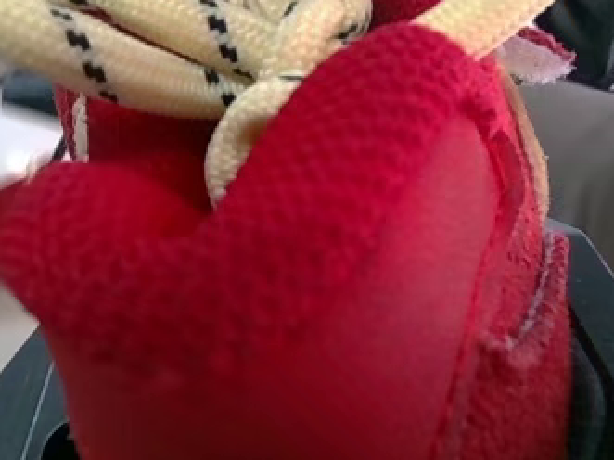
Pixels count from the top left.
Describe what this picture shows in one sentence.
A close-up of a worn red item with padded, textured fabric and cream laces flecked with black, held in front of a blurred background.
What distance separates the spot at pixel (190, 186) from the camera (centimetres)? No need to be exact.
I'd say 6 centimetres.
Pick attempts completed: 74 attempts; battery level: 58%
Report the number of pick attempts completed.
74 pick attempts have been completed.
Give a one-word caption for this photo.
Close-up
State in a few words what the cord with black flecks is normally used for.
Tying and fastening things
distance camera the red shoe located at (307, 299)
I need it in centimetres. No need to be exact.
About 6 centimetres from the camera.
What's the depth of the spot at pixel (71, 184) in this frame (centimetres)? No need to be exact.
6 centimetres or so.
